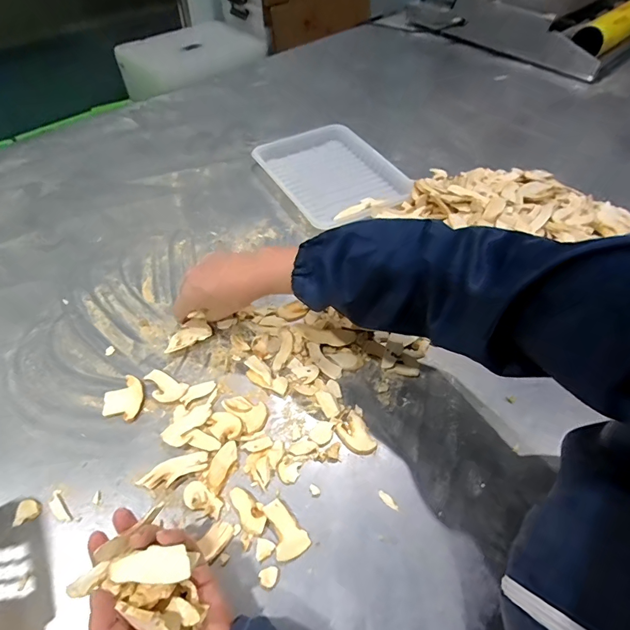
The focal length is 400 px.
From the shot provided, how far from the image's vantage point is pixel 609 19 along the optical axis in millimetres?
965

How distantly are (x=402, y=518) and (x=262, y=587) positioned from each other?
0.138 metres

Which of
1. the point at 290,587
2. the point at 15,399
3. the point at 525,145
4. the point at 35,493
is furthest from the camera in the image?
the point at 525,145

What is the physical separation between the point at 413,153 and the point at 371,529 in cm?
66.0

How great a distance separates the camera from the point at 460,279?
32.1cm

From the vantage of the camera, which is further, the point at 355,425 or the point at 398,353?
the point at 398,353

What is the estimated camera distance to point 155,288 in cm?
55.0

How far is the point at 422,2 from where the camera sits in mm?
1297

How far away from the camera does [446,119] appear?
89.0 cm

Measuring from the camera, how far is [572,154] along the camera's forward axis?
2.786 ft

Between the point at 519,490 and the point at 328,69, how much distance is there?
1.066 meters

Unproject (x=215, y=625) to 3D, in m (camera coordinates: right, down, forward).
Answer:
(-0.071, 0.223, 0.287)

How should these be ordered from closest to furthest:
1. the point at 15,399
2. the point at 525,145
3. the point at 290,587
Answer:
the point at 290,587, the point at 15,399, the point at 525,145

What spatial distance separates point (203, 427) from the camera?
0.422 metres

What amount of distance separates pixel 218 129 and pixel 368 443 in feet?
2.284

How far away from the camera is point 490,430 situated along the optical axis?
0.433 metres

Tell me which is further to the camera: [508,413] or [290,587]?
[508,413]

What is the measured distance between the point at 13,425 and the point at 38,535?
0.406 feet

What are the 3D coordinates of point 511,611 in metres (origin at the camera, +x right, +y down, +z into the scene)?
(0.124, 0.187, 0.251)

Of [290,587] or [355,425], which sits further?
[355,425]

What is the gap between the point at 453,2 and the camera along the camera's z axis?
1.213 metres

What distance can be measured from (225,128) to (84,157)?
274 mm

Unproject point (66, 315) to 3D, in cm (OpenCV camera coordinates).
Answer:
(-32.0, 0.1, 51.4)
